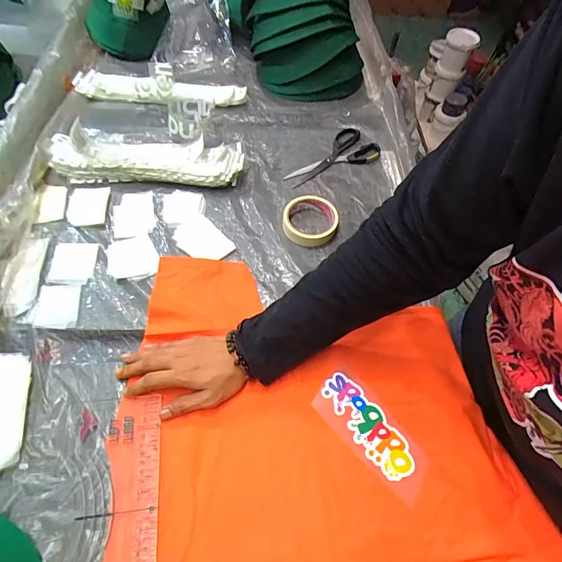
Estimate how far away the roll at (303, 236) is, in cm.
64.7
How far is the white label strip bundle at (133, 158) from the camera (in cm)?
69.5
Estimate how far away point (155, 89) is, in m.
0.776
